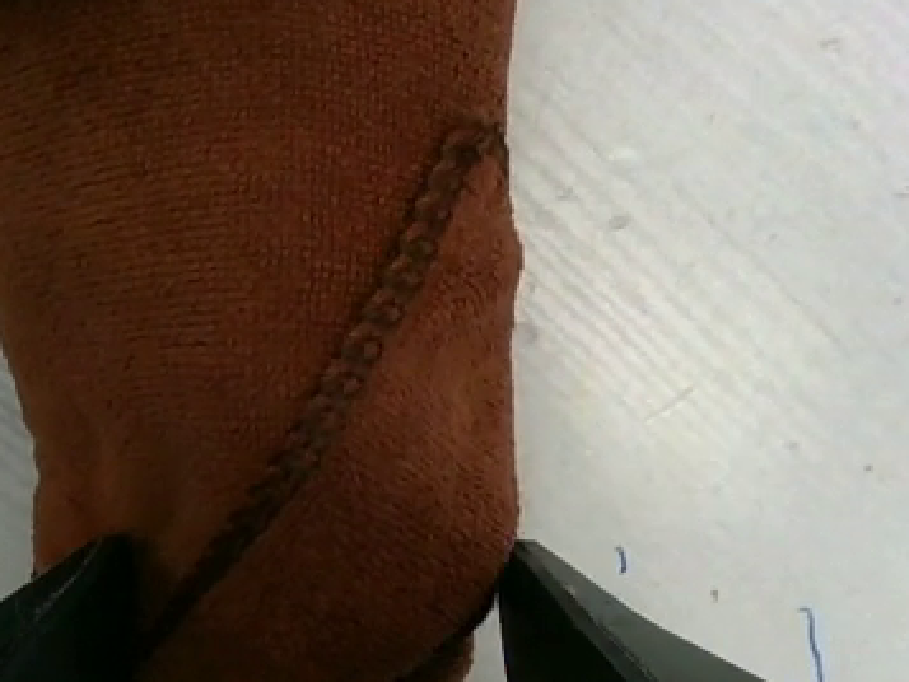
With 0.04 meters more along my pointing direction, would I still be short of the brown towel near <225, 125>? Nope
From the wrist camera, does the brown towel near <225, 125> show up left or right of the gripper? left
